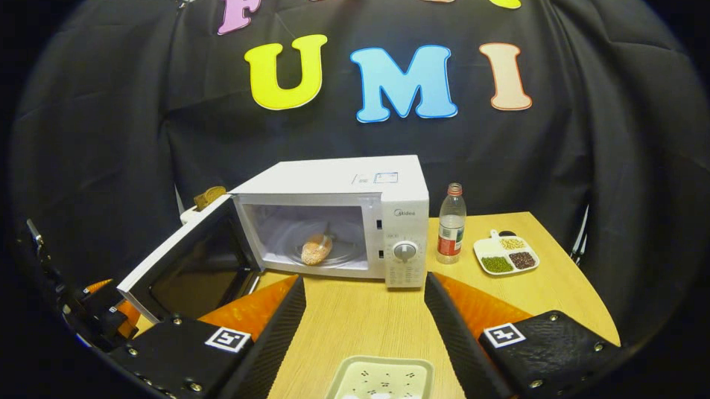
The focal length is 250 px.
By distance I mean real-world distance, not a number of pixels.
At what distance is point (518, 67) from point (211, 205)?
1.035 meters

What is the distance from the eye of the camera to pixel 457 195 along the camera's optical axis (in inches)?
18.96

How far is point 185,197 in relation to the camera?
881mm

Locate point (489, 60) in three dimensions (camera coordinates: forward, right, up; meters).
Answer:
(0.600, 0.473, 0.541)

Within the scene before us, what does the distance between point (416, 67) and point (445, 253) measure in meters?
0.669

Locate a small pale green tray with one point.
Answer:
(379,386)

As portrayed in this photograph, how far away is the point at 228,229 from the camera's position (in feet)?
1.418

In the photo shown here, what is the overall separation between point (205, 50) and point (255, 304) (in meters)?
1.153

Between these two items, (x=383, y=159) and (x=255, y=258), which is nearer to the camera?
(x=255, y=258)

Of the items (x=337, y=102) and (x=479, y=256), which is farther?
(x=337, y=102)

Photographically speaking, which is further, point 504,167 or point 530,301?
point 504,167

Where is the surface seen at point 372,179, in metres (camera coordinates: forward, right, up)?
(0.475, 0.034, 0.045)

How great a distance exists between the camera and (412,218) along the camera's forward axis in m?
0.391

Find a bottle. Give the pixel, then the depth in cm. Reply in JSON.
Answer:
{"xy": [451, 226], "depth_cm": 50.2}

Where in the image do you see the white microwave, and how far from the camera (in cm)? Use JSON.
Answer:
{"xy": [338, 183], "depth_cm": 46.9}

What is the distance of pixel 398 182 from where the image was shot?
1.459ft

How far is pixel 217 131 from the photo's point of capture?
827 millimetres

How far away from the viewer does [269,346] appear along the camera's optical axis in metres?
0.078

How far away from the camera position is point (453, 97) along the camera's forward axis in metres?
0.685

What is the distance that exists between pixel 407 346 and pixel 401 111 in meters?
0.750
